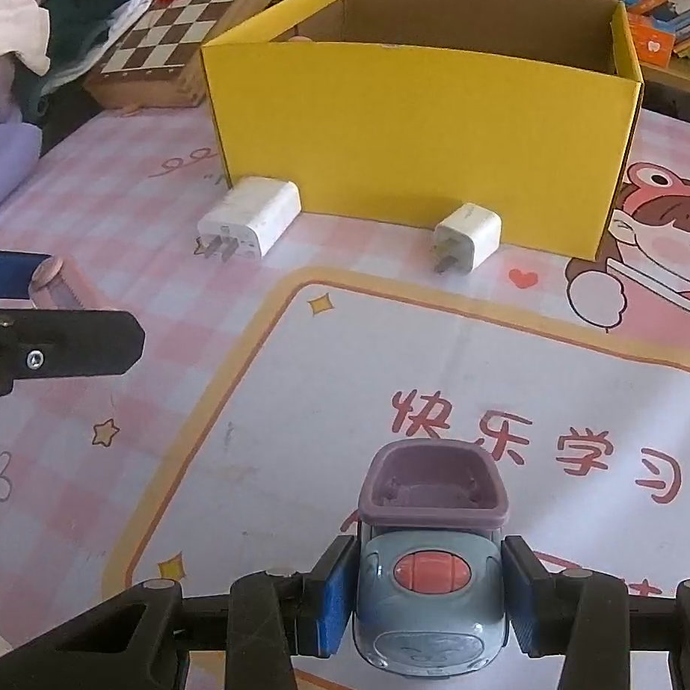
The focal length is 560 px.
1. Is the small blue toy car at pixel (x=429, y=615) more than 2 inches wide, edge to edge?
No
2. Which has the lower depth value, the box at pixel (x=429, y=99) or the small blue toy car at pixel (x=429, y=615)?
The small blue toy car, I think.
